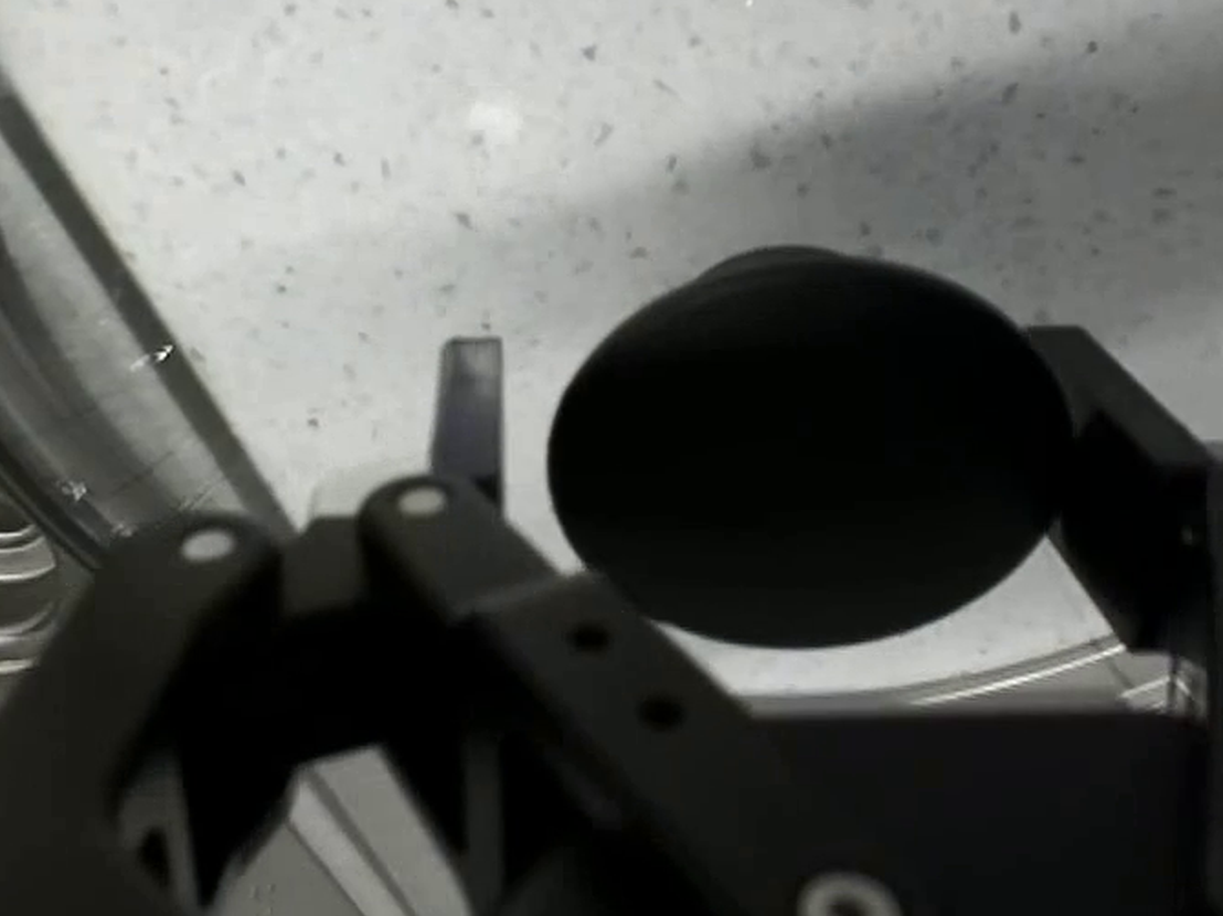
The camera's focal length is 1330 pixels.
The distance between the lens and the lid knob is 15.1 cm.
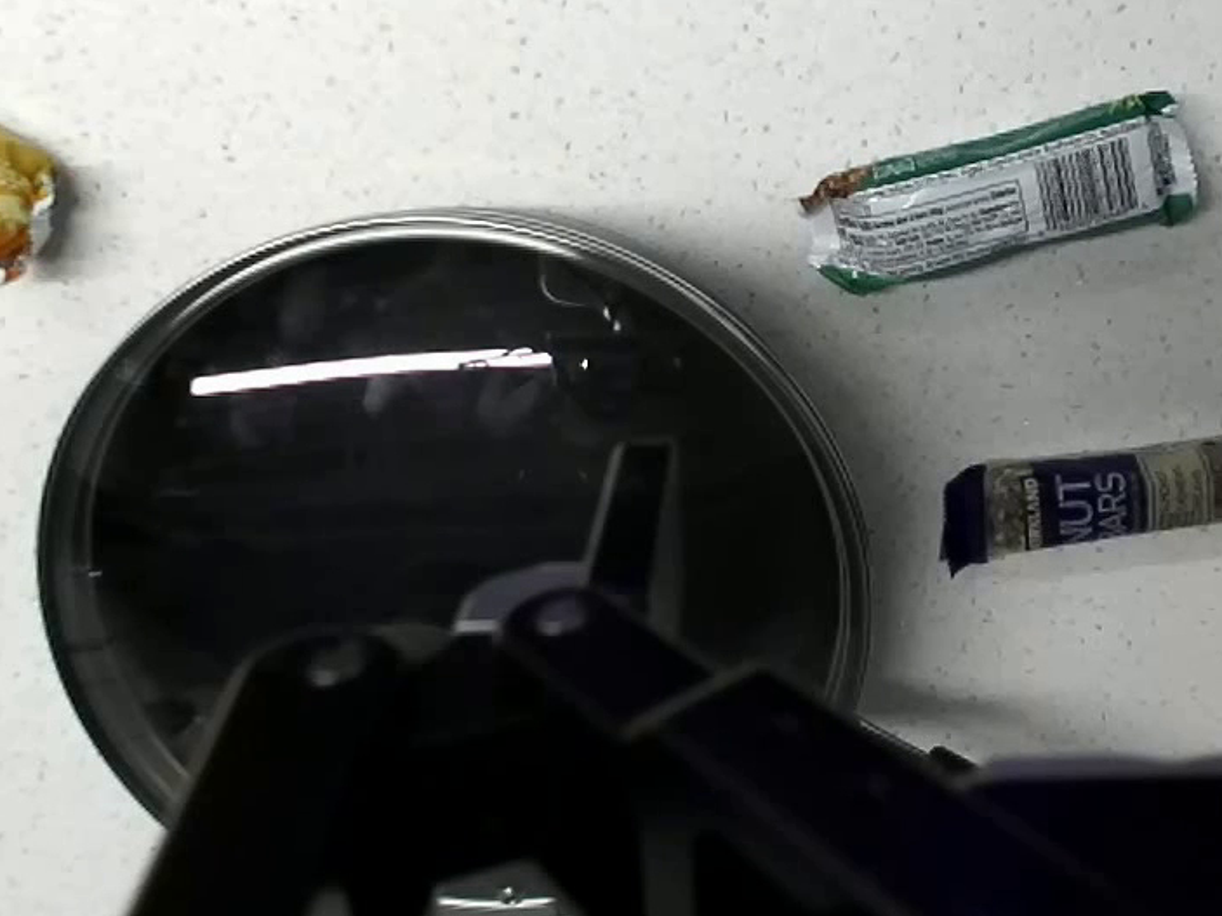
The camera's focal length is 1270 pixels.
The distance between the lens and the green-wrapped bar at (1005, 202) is 42.3 cm.
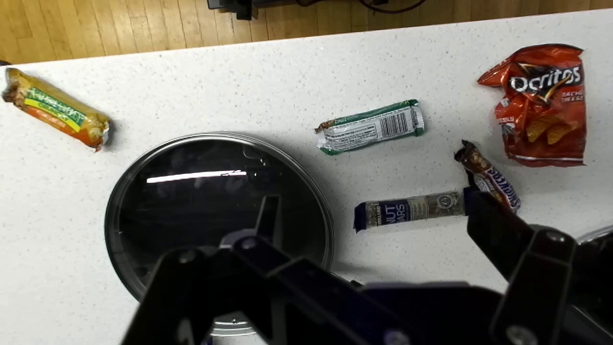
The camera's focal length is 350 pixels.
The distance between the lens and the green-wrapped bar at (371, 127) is 42.2 cm.
